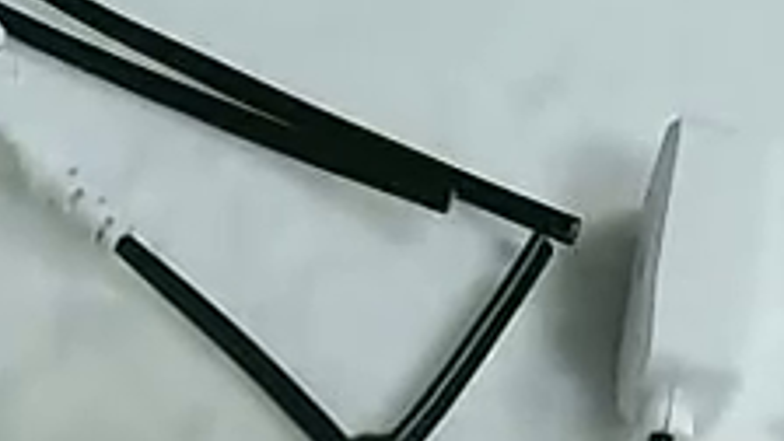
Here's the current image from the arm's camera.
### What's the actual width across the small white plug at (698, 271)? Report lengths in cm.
Around 2.1 cm across.

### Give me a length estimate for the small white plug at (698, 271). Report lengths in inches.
Roughly 2.2 in.

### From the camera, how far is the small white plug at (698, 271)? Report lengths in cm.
Roughly 26.0 cm.

